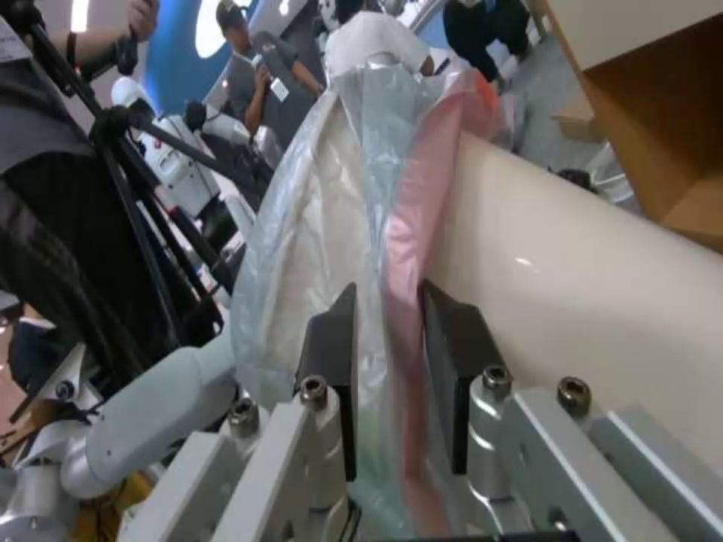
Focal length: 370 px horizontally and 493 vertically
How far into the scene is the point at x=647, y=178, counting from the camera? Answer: 53.5 cm
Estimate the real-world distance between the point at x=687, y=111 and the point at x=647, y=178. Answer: 9.0 cm
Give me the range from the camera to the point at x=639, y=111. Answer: 51.7 cm
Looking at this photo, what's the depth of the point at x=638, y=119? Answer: 51.8 cm
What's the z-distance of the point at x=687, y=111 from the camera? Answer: 52.7 cm
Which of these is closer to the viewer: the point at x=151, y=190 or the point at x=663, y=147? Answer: The point at x=663, y=147
